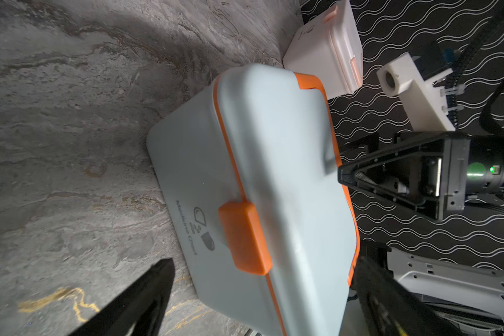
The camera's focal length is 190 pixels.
depth to the flipped-out orange latch at (x=239, y=218) (inches) = 5
